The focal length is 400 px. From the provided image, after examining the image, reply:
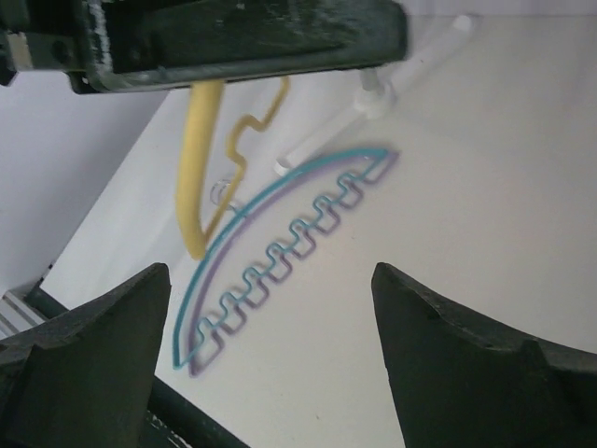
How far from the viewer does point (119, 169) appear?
2.620 feet

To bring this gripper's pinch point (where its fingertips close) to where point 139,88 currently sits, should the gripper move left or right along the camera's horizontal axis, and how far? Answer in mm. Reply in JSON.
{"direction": "left", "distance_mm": 36}

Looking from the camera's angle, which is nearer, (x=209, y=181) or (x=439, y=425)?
(x=439, y=425)

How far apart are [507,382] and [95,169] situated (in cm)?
92.6

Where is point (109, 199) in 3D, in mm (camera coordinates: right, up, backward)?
(-371, 49, -767)

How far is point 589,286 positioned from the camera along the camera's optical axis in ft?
1.398

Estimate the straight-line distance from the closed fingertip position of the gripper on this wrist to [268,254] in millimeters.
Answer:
428

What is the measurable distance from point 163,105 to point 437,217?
614 mm

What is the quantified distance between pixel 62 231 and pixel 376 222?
668 millimetres

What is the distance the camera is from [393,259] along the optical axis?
1.682ft

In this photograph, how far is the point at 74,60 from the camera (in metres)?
0.110

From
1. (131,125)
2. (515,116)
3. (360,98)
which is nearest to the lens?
(515,116)

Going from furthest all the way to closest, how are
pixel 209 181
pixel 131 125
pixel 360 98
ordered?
1. pixel 131 125
2. pixel 209 181
3. pixel 360 98

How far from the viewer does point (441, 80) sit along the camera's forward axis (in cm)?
60.6

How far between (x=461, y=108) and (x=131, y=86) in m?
0.550

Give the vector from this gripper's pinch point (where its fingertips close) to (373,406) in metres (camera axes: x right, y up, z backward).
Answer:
(0.092, -0.184, -0.297)

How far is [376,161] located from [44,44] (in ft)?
1.697

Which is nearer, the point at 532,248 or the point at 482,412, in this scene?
the point at 482,412

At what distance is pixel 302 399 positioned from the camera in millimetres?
477

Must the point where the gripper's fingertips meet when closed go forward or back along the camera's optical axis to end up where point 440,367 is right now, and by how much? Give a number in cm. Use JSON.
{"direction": "back", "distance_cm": 5.8}

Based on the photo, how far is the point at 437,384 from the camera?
0.305 ft

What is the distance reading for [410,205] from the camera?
0.535 metres

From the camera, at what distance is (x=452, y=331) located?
8.7 cm

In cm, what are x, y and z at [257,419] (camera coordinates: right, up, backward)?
(-5.0, -23.7, -48.4)

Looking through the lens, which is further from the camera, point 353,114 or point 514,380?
point 353,114

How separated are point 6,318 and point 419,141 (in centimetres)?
79.1

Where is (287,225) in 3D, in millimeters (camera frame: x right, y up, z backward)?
(-17, -2, -591)
